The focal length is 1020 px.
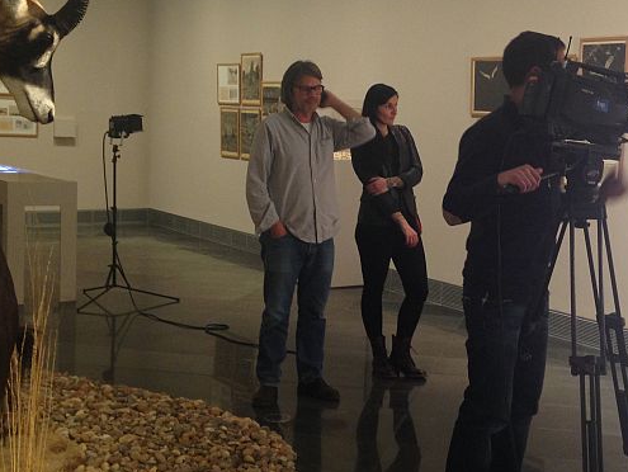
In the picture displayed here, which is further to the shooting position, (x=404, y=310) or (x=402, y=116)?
(x=402, y=116)

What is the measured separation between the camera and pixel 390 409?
605cm

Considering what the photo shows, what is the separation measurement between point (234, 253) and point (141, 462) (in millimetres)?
7892

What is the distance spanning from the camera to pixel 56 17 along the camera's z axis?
360cm

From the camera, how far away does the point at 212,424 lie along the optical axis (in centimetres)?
554

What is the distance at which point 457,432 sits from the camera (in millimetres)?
4024

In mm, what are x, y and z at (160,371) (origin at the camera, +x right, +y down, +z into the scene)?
(-1014, 897, 6859)

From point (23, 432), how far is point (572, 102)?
245cm

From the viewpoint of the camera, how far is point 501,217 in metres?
3.97

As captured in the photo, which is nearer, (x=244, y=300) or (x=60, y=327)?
(x=60, y=327)

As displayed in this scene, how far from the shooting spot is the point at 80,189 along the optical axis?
15.0 m

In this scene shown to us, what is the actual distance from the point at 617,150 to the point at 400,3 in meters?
6.73

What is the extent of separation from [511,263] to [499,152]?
1.45ft

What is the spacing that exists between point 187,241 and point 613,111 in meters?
10.6

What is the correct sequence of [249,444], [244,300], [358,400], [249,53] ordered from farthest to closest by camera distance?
[249,53] → [244,300] → [358,400] → [249,444]

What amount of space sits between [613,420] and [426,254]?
12.6 ft

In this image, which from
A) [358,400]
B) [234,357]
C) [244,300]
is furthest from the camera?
[244,300]

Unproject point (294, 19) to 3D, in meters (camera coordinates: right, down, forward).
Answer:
(-0.22, -2.52, 11.94)

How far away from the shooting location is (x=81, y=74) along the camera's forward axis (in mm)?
14915

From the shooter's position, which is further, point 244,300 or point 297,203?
point 244,300

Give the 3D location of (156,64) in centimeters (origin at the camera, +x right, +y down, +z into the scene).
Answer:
(-234, -256, 1543)

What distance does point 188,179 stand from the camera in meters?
14.5

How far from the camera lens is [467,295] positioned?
406 cm
